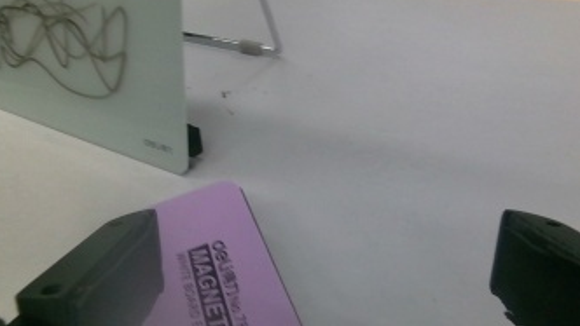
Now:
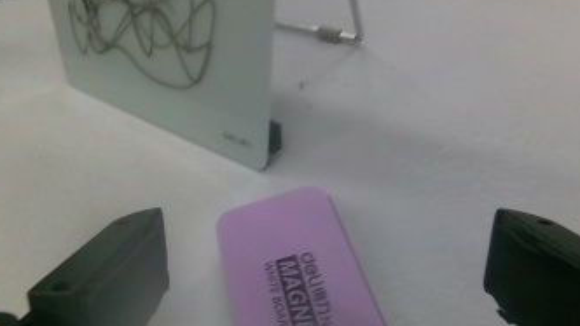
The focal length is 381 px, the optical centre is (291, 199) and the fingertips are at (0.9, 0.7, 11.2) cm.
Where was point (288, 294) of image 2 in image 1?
[199, 279]
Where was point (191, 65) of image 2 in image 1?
[107, 74]
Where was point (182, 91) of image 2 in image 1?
[101, 101]
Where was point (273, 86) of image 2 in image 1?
[190, 92]
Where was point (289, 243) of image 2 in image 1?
[202, 233]
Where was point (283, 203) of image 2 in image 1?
[198, 198]
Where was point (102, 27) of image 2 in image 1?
[15, 40]
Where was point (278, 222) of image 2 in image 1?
[192, 215]
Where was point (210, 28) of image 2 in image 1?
[123, 37]
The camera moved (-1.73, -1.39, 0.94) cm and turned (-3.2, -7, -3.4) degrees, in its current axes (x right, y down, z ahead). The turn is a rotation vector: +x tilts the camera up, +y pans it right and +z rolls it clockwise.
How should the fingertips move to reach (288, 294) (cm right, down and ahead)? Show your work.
Same point in image 1: (199, 279)
Lens distortion: small
Without the rotation = (199, 279) rotated by (3.2, 7, 3.4) degrees = (244, 251)
Parallax in x = 244 - 288 = -44 px
Pixels from centre = 244 - 291 = -47 px
Depth = (focal length × move right - pixels from centre × move ahead) / parallax = (381 × (-1.73) - (-47) × 0.94) / (-44) = (-659.13 - (-44.18)) / (-44) = -614.95 / (-44) = 14.0 cm
Right of the camera = (x - centre x) × depth / focal length = (288 - 291) × 14.0 / 381 = -0.1 cm
Down from the camera = (y - centre y) × depth / focal length = (294 - 199) × 14.0 / 381 = 3.5 cm
Offset = (right, down, depth) - fingertips = (-0.1, 3.5, 14.0) - (0.9, 0.7, 11.2) = (-1.0, 2.8, 2.8) cm
Would closing now pinch that exact spot? no
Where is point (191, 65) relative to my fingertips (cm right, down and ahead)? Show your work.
Same point in image 1: (107, 74)
Lens distortion: small
Without the rotation = (107, 74) rotated by (3.2, 7, 3.4) degrees = (166, 48)
Parallax in x = 166 - 191 = -25 px
Pixels from centre = 166 - 291 = -125 px
Depth = (focal length × move right - pixels from centre × move ahead) / parallax = (381 × (-1.73) - (-125) × 0.94) / (-25) = (-659.13 - (-117.5)) / (-25) = -541.63 / (-25) = 21.7 cm
Right of the camera = (x - centre x) × depth / focal length = (191 - 291) × 21.7 / 381 = -5.7 cm
Down from the camera = (y - centre y) × depth / focal length = (65 - 199) × 21.7 / 381 = -7.6 cm
Offset = (right, down, depth) - fingertips = (-5.7, -7.6, 21.7) - (0.9, 0.7, 11.2) = (-6.6, -8.3, 10.5) cm
Would closing now pinch that exact spot? no
